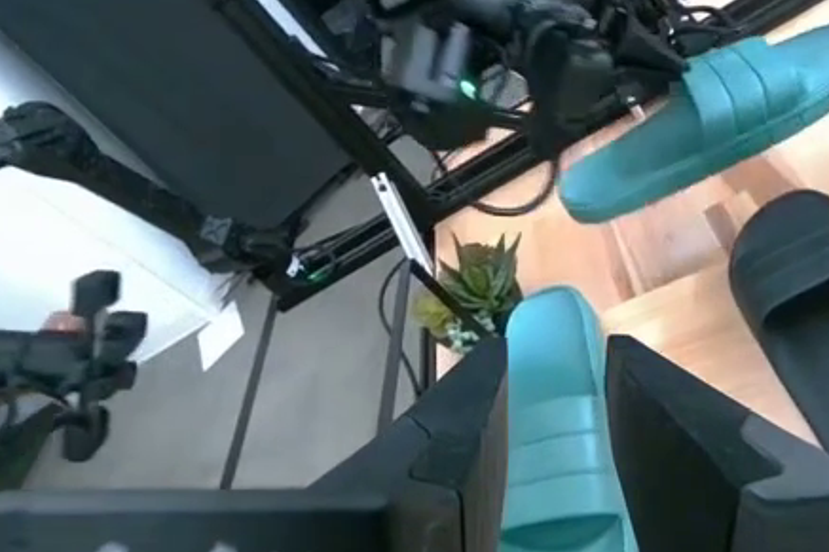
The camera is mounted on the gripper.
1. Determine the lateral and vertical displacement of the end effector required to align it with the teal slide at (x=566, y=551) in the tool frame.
29 mm right; 264 mm down
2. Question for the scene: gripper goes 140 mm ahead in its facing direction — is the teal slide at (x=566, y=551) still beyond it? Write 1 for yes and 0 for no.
1
